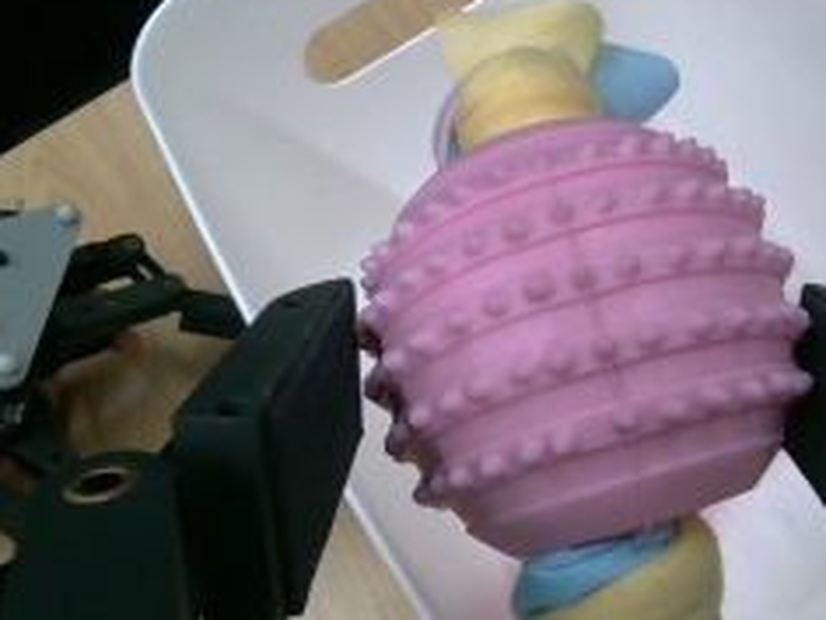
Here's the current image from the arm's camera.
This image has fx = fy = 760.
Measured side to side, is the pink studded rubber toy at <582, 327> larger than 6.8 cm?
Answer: No.
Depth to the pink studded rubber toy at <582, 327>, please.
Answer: Approx. 0.079 m.
